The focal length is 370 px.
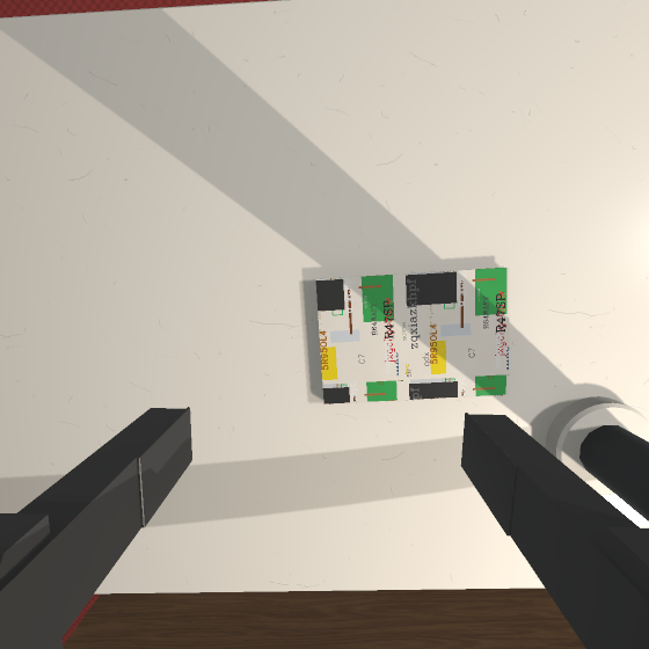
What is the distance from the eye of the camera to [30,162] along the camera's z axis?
32.7 cm

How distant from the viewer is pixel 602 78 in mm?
305

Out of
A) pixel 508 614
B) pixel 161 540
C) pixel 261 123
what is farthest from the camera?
pixel 508 614

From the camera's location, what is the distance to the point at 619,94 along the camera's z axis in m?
0.307

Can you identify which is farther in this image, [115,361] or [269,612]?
[269,612]

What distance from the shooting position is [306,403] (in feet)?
1.159

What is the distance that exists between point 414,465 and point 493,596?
1.587ft

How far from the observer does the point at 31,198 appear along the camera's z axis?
0.332m

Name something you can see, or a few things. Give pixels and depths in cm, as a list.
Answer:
- book (415, 335): 33.0 cm

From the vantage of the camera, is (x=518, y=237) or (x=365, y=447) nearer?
(x=518, y=237)

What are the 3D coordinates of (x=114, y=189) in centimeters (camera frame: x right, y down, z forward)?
(-18.9, -12.1, 32.9)

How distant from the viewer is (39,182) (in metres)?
0.329

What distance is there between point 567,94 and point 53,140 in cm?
44.5

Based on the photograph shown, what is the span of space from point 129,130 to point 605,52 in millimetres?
408

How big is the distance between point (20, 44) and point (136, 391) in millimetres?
317

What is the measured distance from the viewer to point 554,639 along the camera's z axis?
0.562 m

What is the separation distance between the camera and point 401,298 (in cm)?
32.5

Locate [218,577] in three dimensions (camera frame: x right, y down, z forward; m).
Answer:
(-0.111, 0.265, 0.383)
